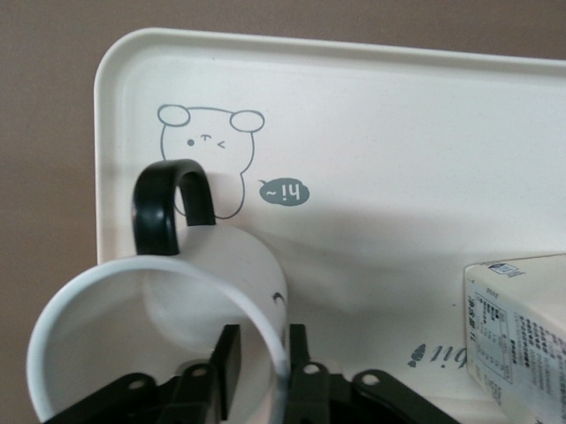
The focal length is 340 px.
[request] Tell me the distance from the camera to the cream tray at 397,115.
[reply] 18.6 cm
[request] Give an estimate of the distance between the white cup at 221,264 and the point at 159,123.
[reply] 10.6 cm
[request] So how far away from us is the point at 273,132 in this picture?
[reply] 18.9 cm
[request] Along the viewing direction, how far away is the point at 414,377?
[reply] 21.3 cm
[request] Which is the more faraway one, the white cup at 221,264 or the point at 123,73?
[reply] the point at 123,73
